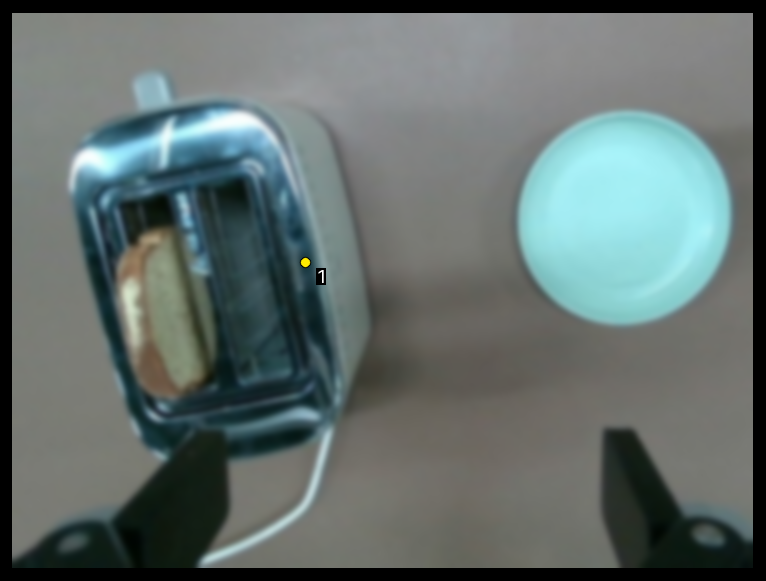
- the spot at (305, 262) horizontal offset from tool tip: Left: 91 millimeters.
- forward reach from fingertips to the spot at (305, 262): 264 millimeters.
